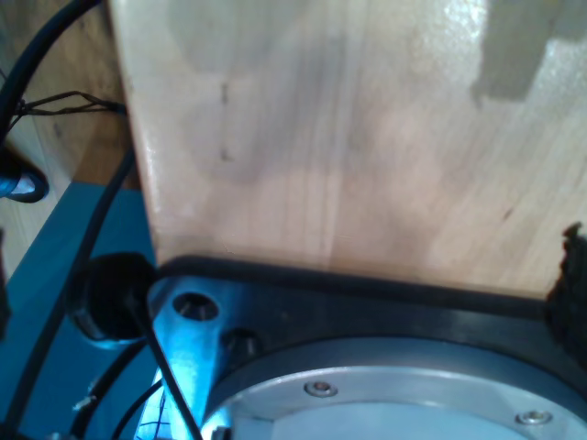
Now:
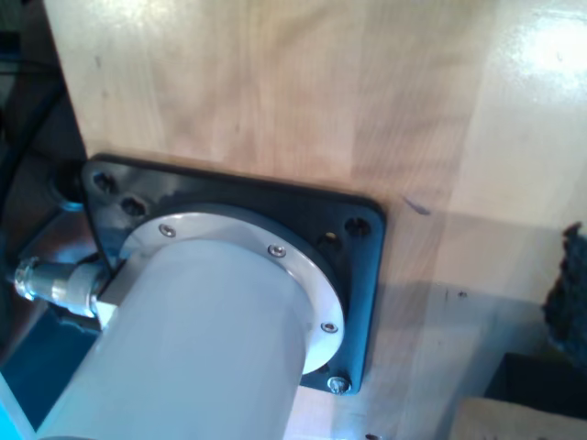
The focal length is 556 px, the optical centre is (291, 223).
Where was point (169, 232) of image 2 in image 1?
[322, 391]
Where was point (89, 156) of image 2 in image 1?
[161, 261]
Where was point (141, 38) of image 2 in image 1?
[350, 40]
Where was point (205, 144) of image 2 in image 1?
[421, 241]
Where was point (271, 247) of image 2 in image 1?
[524, 413]
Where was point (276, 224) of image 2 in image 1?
[540, 373]
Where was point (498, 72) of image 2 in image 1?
out of view
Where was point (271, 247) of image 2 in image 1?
[523, 414]
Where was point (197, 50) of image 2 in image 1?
[484, 67]
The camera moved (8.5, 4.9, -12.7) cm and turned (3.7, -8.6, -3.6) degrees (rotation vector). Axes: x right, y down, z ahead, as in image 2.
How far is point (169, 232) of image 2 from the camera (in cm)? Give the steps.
Match in image 1: (322, 391)
Lens distortion: small
With the camera's turn undone = (322, 391) rotated by (-3.7, 8.6, 3.6) degrees = (396, 439)
Shift in x = 396 - 169 = 227 px
Pixels from centre = 396 - 291 = 105 px
Depth = (focal length * move right - pixels from centre * move ahead) / shift = (556 * 8.5 - 105 * (-12.7)) / 227 = (4726 - (-1333.5)) / 227 = 6059.5 / 227 = 26.7 cm
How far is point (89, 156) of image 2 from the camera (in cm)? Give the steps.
Match in image 1: (161, 261)
Lens distortion: small
With the camera's turn undone = (161, 261) rotated by (-3.7, 8.6, 3.6) degrees = (243, 290)
Shift in x = 243 - 89 = 154 px
Pixels from centre = 243 - 291 = -48 px
Depth = (focal length * move right - pixels from centre * move ahead) / shift = (556 * 8.5 - (-48) * (-12.7)) / 154 = (4726 - 609.6) / 154 = 4116.4 / 154 = 26.7 cm
